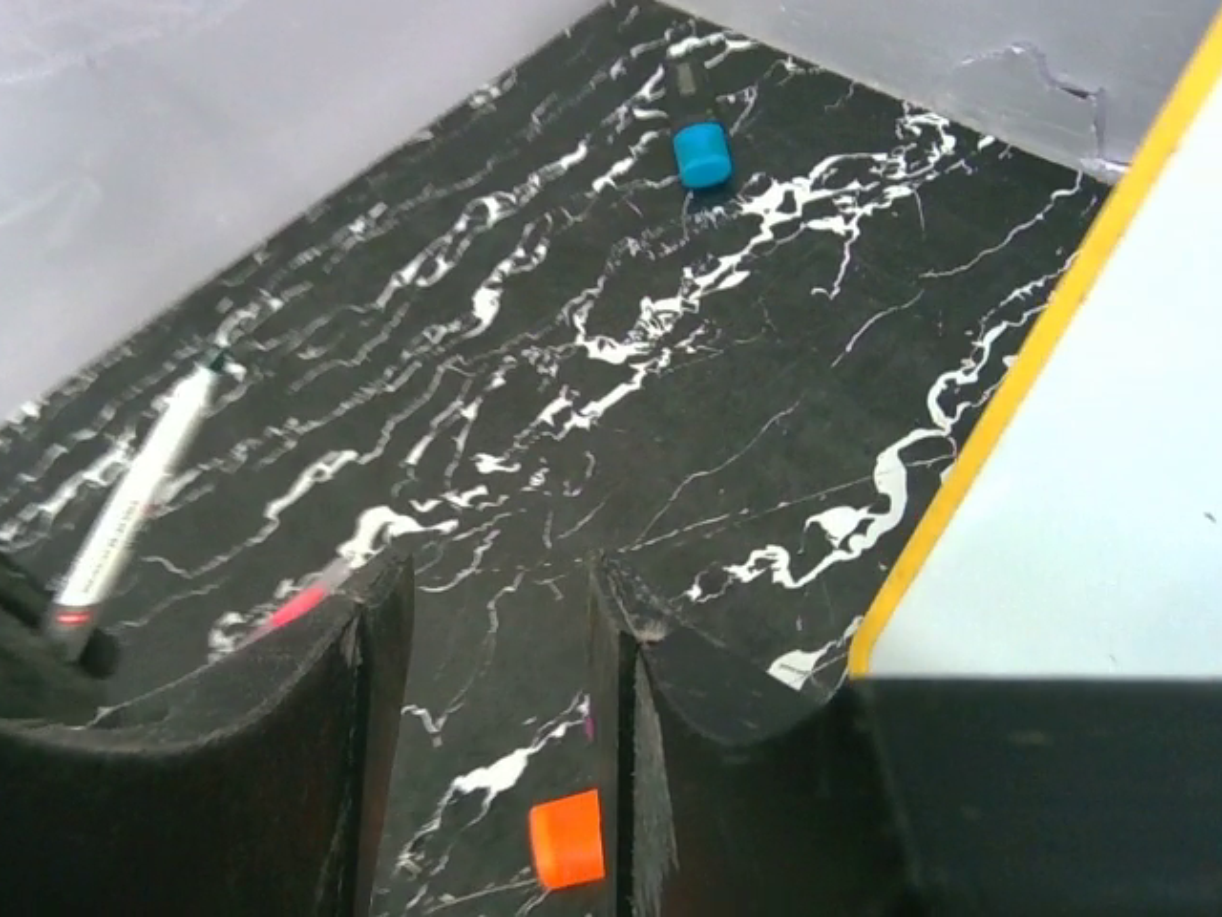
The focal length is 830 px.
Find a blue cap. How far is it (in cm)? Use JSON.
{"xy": [701, 155], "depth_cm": 42.2}
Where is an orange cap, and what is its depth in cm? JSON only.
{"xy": [566, 837], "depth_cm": 26.4}
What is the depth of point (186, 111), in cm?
50.3
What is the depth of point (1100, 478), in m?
0.188
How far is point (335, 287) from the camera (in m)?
0.483
